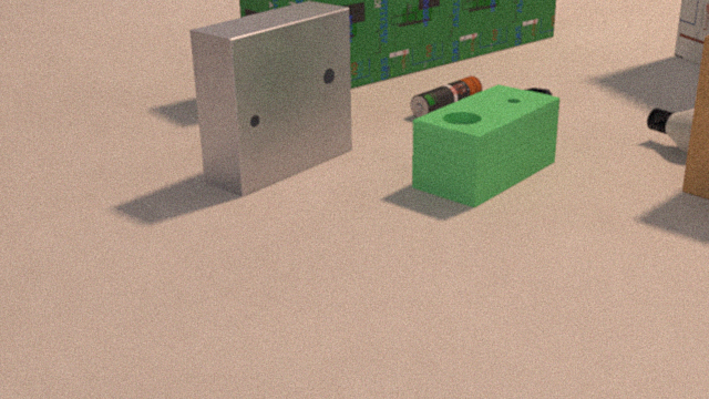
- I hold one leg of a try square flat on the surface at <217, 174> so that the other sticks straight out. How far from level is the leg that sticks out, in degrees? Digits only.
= 0
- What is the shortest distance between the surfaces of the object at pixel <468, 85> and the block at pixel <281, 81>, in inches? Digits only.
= 2.3
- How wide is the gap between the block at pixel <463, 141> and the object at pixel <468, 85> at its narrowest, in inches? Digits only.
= 2.0
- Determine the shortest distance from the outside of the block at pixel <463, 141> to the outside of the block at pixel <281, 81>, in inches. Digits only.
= 2.1
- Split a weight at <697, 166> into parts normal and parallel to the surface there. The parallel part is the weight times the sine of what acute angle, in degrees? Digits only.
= 90
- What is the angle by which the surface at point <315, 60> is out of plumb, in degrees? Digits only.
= 0
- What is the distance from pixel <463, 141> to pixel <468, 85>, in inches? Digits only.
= 5.6
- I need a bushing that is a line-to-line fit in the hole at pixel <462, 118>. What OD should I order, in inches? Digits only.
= 0.7
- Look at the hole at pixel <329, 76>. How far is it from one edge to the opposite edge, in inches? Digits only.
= 0.3
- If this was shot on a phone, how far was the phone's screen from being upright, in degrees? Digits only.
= 24
